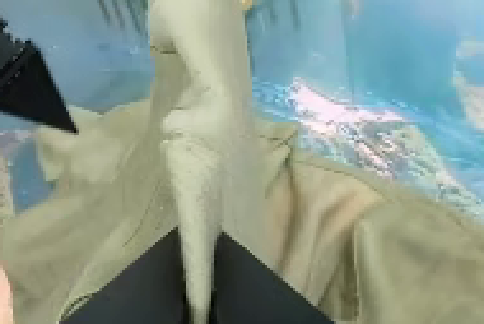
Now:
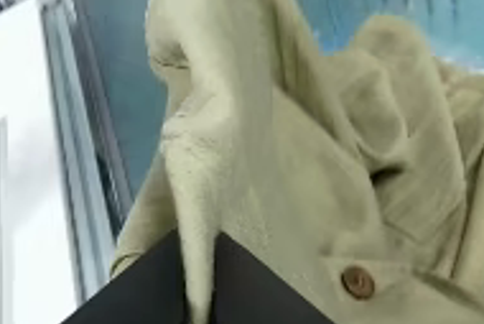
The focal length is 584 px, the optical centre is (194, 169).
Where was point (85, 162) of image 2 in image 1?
out of view
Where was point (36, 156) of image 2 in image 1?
out of view
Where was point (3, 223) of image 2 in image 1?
out of view
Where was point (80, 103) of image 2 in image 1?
out of view
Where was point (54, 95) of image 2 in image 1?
out of view
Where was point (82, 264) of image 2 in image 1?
out of view
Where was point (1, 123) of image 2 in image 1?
out of view
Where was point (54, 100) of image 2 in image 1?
out of view
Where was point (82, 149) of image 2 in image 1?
out of view
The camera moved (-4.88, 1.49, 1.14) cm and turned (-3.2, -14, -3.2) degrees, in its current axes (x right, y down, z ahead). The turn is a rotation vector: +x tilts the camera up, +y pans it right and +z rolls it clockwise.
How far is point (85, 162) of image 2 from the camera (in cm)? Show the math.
Match in image 1: out of view, so can't triangulate
Depth by eye ≈ 68.7 cm
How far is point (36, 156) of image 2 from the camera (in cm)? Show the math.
Match in image 1: out of view, so can't triangulate
Depth by eye ≈ 73.2 cm
